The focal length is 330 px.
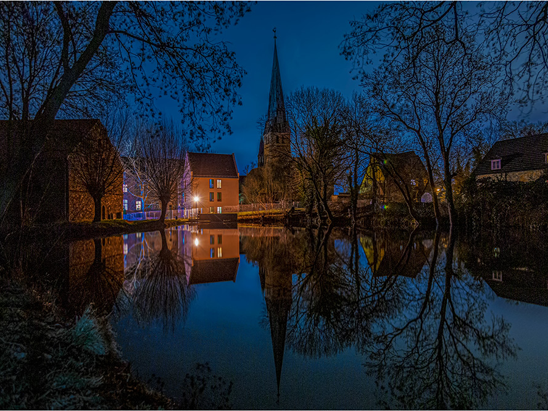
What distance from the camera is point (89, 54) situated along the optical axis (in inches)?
192

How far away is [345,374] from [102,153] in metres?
21.4

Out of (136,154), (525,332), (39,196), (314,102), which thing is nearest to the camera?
(525,332)

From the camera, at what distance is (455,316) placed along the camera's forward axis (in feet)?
12.7

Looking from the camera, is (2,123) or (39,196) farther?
(39,196)

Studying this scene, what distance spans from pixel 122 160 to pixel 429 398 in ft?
94.8

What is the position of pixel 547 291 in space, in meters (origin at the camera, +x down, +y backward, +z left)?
(1.30, -4.88, -4.14)

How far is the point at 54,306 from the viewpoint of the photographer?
4150mm

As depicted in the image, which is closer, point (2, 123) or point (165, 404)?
point (165, 404)

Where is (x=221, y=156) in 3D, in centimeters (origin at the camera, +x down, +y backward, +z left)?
(-855, -5772, 904)

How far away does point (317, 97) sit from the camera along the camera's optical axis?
70.4 ft

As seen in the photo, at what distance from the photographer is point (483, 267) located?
6860mm

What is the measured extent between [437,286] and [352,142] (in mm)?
13632

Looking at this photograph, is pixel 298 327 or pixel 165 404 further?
pixel 298 327

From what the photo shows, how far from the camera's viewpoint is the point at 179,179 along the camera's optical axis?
27.8 metres

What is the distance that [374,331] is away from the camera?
3535mm

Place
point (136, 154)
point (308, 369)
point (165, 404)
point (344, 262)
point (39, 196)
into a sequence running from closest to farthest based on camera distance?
point (165, 404) < point (308, 369) < point (344, 262) < point (39, 196) < point (136, 154)

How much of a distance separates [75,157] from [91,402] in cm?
2110

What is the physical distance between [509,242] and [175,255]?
35.9 feet

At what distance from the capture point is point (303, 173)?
23839 mm

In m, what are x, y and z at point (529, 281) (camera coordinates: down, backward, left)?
(1.31, -5.55, -4.39)

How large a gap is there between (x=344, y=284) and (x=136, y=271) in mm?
4542

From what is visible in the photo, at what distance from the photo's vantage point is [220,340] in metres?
3.43
